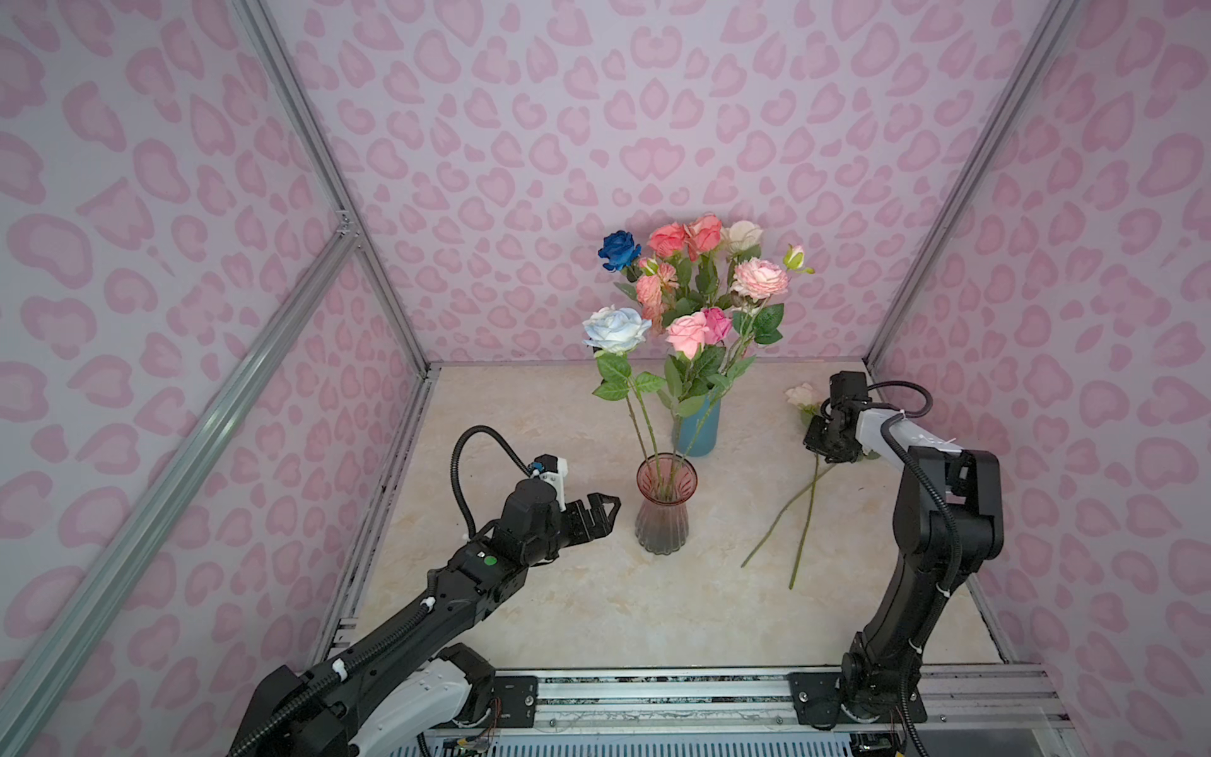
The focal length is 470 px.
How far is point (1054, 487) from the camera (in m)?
0.76
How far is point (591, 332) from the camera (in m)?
0.64
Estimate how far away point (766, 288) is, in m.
0.62
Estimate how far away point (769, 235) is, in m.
1.00
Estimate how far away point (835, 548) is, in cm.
91.0
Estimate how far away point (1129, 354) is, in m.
0.65
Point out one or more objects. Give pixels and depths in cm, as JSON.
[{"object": "blue artificial rose", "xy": [620, 251], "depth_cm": 79.3}, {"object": "coral pink artificial rose", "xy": [666, 240], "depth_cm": 81.4}, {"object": "pink carnation spray stem", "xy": [651, 287], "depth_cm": 76.3}, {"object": "red ribbed glass vase", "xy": [665, 482], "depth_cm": 82.3}]
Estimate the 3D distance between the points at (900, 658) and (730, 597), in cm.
28.8
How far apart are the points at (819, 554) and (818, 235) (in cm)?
65.5
